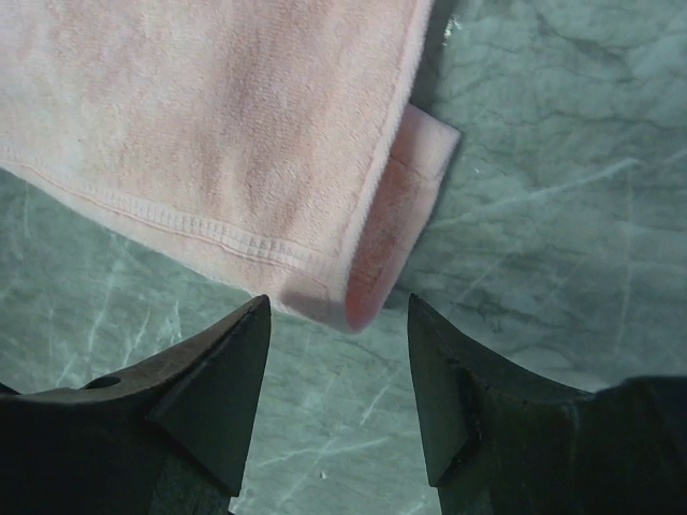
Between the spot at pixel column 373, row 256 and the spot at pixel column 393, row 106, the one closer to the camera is the spot at pixel column 393, row 106.
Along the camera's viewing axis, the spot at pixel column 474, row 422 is 6.7 cm out.
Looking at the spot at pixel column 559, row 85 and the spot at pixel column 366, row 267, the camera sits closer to the spot at pixel column 559, row 85.
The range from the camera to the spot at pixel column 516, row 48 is 13.0 cm.
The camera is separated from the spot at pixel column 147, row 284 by 23.2 cm.
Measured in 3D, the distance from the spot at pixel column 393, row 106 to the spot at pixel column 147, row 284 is 17.1 cm.
